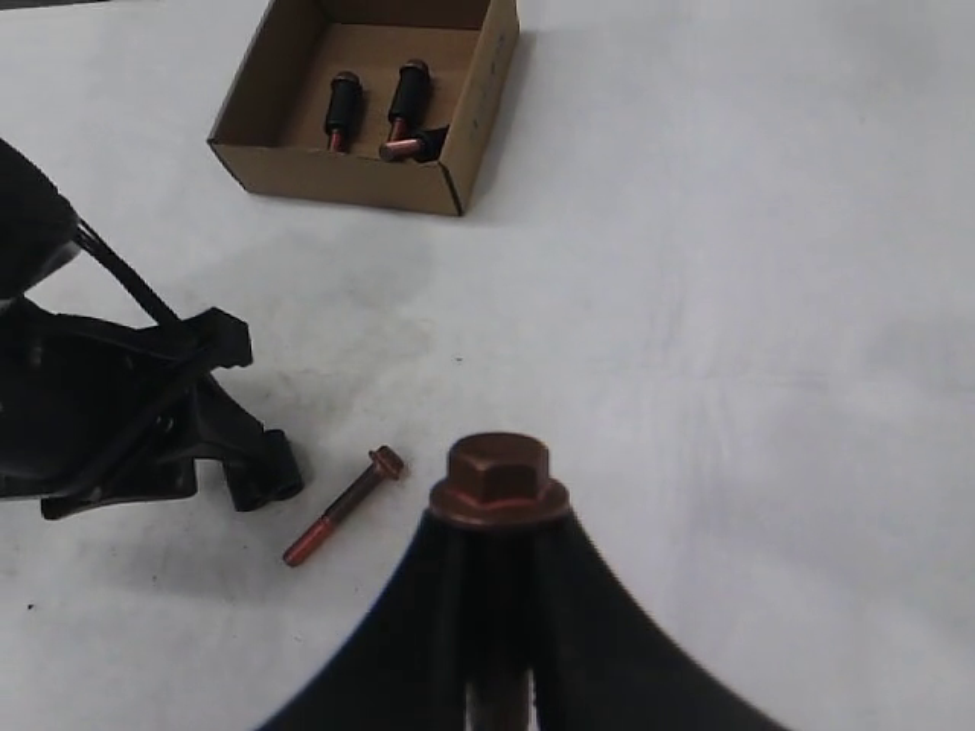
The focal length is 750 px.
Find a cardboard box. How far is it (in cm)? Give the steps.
Position in the image: (337, 174)
Edges: (234, 81), (499, 110)
Span in pixels = √((499 − 234)² + (110 − 81)²) = 267 px
Actual span ≈ 16.6 cm
Depth = focal length × actual span / span in pixels = 750 × 16.6 / 267 = 46.6 cm
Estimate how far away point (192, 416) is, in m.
0.330
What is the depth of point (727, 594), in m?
0.340
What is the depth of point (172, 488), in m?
0.342
